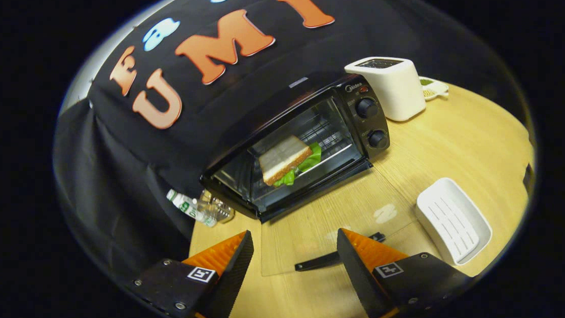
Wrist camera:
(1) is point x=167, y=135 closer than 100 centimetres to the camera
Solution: yes
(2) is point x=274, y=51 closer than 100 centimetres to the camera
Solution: yes
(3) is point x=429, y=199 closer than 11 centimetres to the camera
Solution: no
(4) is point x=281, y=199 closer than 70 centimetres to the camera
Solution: yes
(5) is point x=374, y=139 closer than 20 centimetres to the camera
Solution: no
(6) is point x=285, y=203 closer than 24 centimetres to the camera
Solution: no
